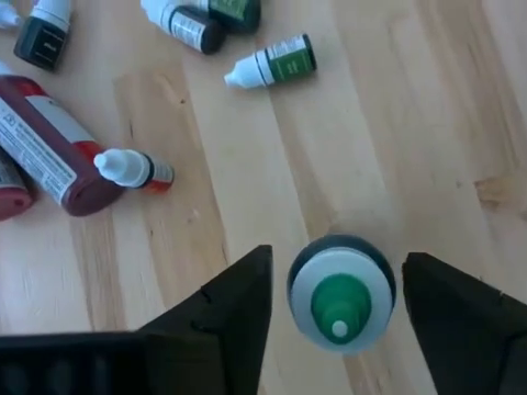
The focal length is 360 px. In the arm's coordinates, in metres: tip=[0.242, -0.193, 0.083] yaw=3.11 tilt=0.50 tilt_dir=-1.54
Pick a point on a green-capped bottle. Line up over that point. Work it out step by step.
Green-capped bottle: at (338, 302)
Going straight down, the gripper lands at: (342, 262)
Error right in the image ≈ -0.002 m
Error up in the image ≈ -0.008 m
Image right, in the arm's axes = (cos(yaw), sin(yaw)) = (cos(3.11), sin(3.11)) = (-1.000, 0.032)
Image up, in the arm's axes = (-sin(yaw), cos(yaw)) = (-0.032, -1.000)
Move = error right × image right + error up × image up = -0.002 × (-1.000, 0.032) + (-0.008) × (-0.032, -1.000) = (0.002, 0.008) m
Target = tip + move = (0.242, -0.193) + (0.002, 0.008) = (0.244, -0.185) m
Length of the move = √(0.002² + 0.008²) = 0.008 m
Lined up already (within 0.02 m)? 0.008 < 0.02, so yes
